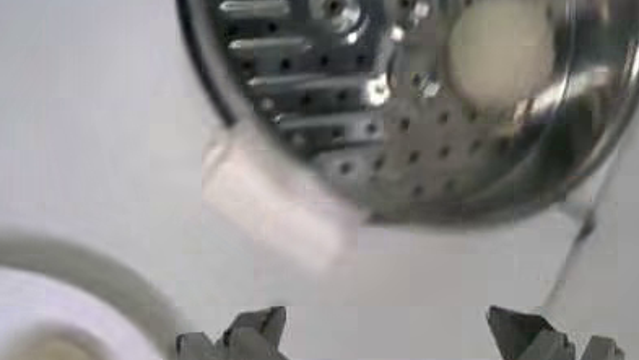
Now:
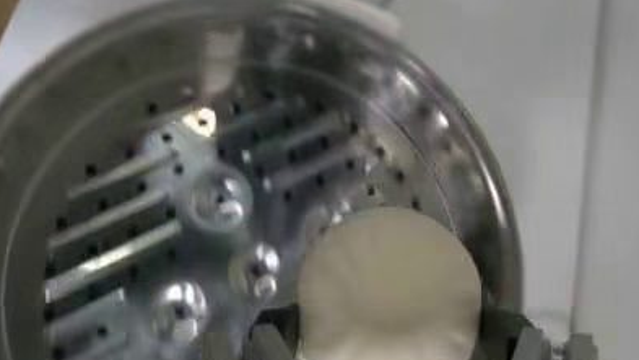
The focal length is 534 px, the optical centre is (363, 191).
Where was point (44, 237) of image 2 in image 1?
out of view
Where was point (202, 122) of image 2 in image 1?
out of view
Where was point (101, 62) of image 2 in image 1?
out of view
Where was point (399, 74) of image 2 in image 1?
out of view
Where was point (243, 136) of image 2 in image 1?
out of view
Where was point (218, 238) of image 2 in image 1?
out of view
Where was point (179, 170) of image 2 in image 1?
out of view
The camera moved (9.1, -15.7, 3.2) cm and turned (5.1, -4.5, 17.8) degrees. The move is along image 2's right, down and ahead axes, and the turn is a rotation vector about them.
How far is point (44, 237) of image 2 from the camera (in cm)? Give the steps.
In image 1: out of view, so can't triangulate
Depth by eye ~ 31.4 cm
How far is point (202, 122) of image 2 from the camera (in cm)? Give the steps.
In image 1: out of view, so can't triangulate
Depth by eye ~ 35.2 cm
